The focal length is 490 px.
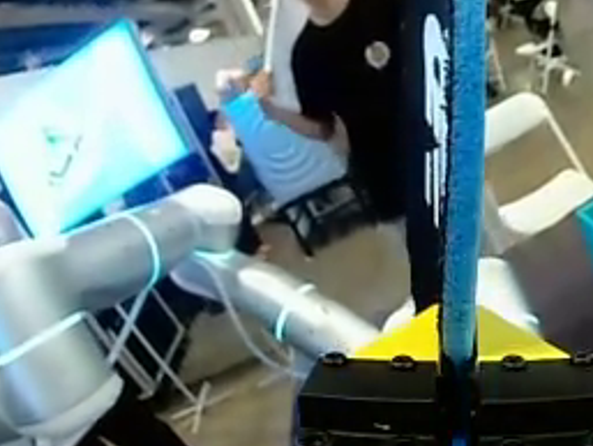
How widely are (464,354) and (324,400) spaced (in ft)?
0.10

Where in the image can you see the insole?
[432,95]

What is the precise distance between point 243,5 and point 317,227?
144.61 inches

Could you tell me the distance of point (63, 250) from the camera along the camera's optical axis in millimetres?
490

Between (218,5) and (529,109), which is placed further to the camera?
(218,5)

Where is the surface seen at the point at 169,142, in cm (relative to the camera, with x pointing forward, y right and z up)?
(207.3, -56.9, 32.3)

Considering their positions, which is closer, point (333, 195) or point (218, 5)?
point (333, 195)

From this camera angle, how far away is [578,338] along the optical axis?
0.66 metres

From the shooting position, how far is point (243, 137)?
3453 mm

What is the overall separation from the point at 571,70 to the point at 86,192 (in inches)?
158.90

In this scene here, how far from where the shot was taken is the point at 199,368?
3092 millimetres

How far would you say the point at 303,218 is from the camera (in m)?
3.98

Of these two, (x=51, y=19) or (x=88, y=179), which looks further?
(x=51, y=19)

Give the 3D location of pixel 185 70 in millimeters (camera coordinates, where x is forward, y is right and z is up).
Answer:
(5767, -1457, 1781)

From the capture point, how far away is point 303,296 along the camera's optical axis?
28.33 inches

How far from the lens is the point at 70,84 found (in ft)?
6.55

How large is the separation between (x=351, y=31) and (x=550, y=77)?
3.72 metres

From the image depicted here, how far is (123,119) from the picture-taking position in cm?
204.5
